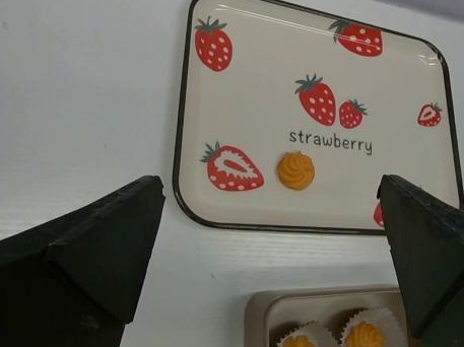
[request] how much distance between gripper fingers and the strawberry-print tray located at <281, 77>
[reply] 317 millimetres
